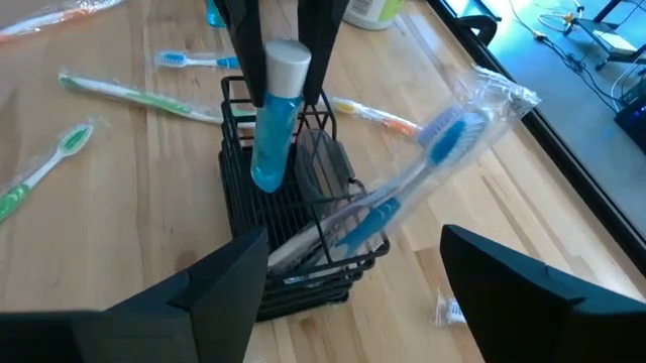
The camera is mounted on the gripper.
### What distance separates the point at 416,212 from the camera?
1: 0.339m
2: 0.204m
1

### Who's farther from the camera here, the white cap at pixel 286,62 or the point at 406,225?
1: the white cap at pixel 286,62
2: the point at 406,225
2

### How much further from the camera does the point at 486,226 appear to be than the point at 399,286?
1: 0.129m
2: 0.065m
2

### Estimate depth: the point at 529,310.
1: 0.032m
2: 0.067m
2

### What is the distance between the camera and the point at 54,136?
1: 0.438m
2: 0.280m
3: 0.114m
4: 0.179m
2

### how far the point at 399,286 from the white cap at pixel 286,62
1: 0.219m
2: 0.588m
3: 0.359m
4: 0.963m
1

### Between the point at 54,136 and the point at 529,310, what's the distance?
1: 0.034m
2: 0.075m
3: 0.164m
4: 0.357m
4

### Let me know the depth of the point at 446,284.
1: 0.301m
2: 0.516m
1

